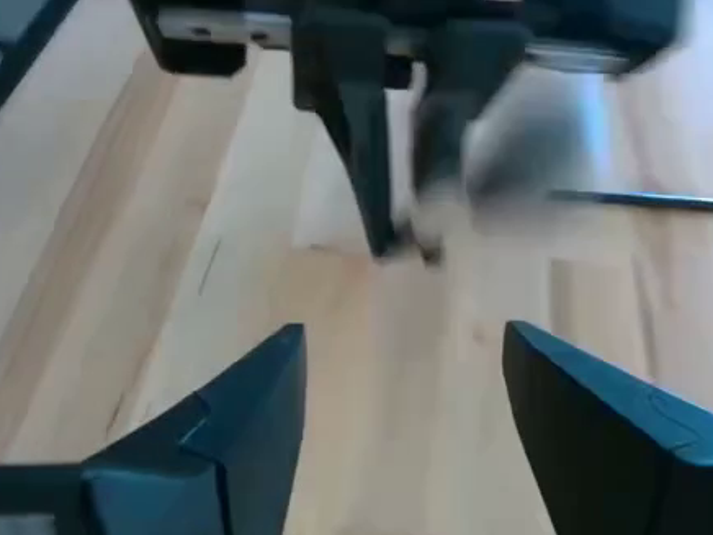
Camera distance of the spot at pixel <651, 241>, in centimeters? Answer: 27.1
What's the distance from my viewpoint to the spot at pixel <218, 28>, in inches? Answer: 7.0
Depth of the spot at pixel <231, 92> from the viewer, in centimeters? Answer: 32.3
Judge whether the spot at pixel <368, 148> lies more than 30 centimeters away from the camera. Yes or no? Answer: no
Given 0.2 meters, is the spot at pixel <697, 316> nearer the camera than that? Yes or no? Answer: no
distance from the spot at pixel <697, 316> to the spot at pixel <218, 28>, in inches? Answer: 9.6
